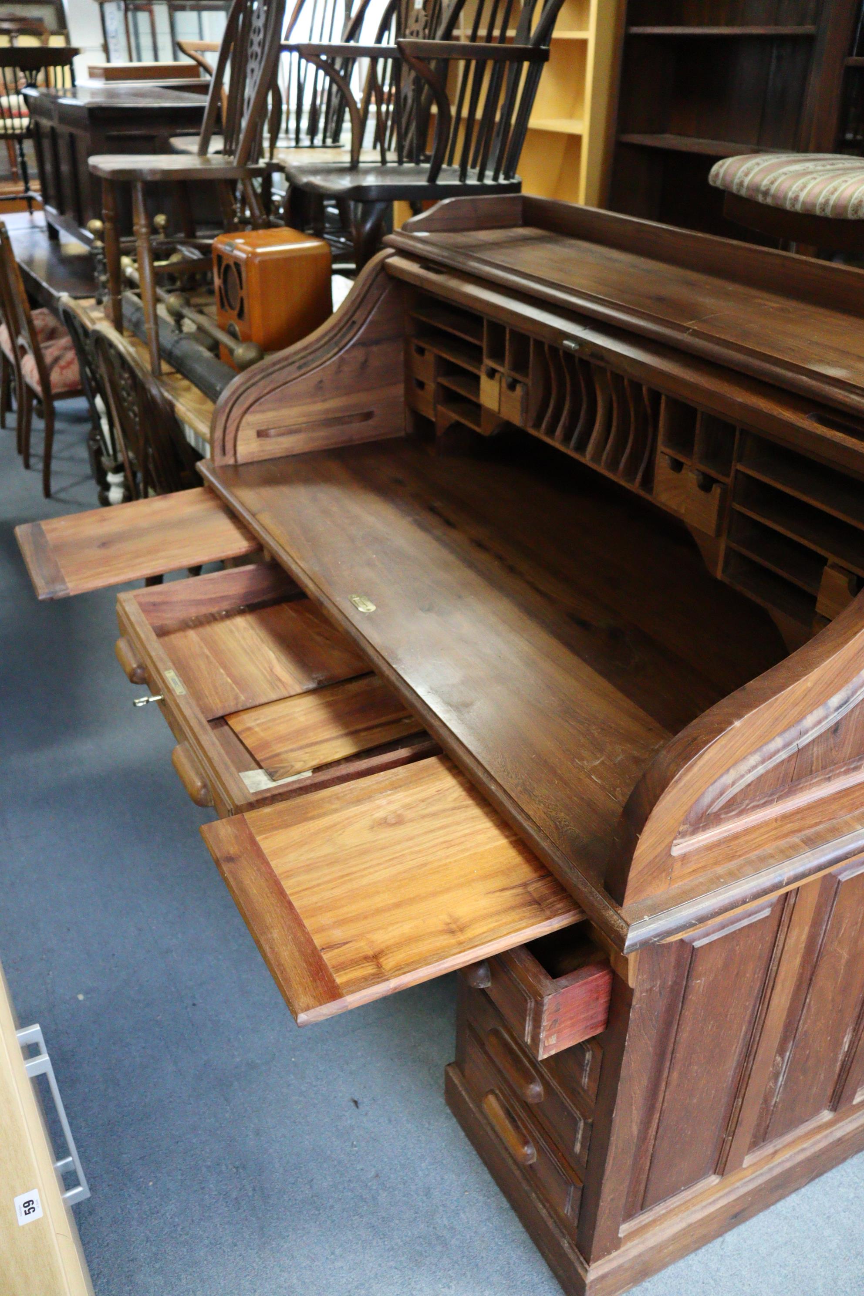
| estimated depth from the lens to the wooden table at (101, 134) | 436 cm. |
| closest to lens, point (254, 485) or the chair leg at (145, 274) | Point (254, 485). |
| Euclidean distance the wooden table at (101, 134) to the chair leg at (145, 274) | 118 cm. |
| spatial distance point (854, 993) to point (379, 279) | 140 cm. |
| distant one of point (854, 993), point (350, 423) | Point (350, 423). |
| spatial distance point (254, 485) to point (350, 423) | 25 cm. |
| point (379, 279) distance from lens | 258 cm. |
